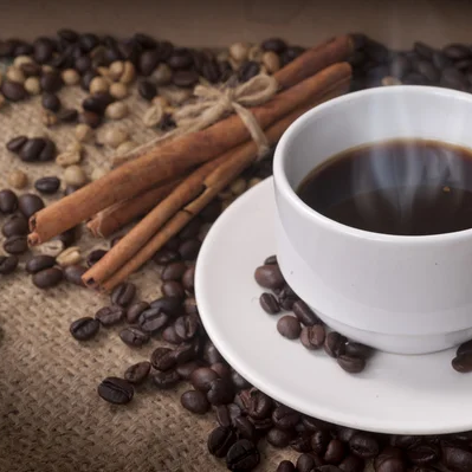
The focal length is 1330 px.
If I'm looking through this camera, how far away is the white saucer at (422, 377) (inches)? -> It's roughly 16.7 inches from the lens.
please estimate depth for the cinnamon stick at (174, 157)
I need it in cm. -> Maybe 51.8 centimetres.
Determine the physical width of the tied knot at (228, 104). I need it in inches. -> Somewhere near 1.7 inches.
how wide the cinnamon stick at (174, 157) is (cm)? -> The cinnamon stick at (174, 157): about 1.3 centimetres.
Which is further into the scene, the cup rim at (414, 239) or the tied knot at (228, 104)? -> The tied knot lies farther out.
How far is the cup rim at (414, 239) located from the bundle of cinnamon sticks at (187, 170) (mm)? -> Just about 168 millimetres.
